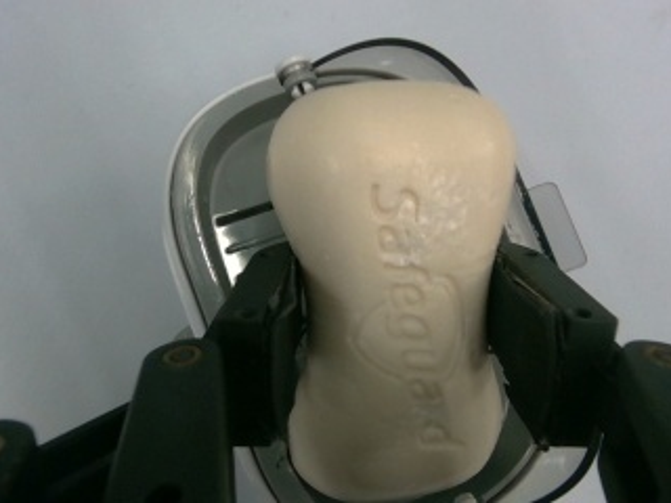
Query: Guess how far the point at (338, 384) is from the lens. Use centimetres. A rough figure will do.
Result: Roughly 8 cm from the viewpoint.
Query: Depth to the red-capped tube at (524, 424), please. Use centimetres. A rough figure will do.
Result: This image doesn't seem to have a red-capped tube in it.
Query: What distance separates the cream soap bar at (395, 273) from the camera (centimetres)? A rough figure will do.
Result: The depth is 8 cm.
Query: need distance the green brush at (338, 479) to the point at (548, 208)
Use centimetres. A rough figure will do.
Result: I don't see a green brush.
